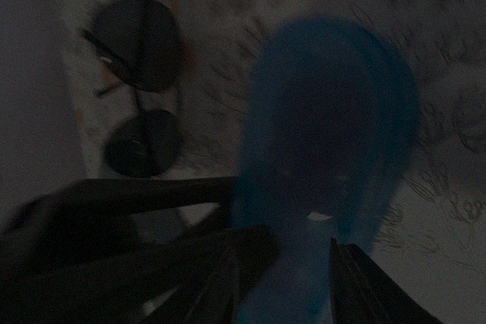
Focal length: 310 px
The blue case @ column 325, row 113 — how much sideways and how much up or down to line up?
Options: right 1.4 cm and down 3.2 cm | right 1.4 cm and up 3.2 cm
right 1.4 cm and up 3.2 cm
